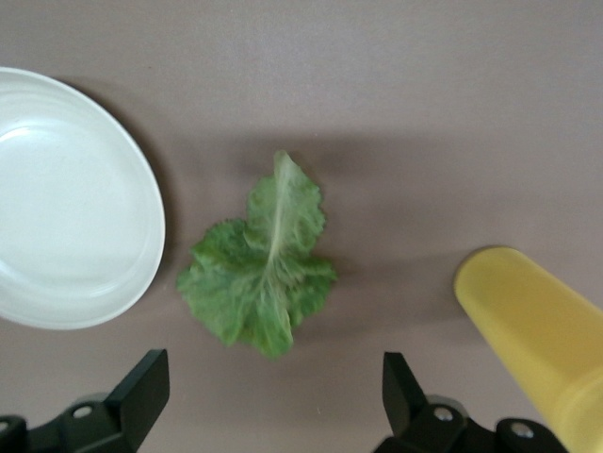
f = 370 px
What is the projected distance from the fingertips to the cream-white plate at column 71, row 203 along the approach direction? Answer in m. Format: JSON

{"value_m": 0.133}

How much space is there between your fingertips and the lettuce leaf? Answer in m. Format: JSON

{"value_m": 0.131}

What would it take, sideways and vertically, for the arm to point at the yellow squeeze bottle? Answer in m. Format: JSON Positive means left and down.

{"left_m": -0.145, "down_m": -0.001}

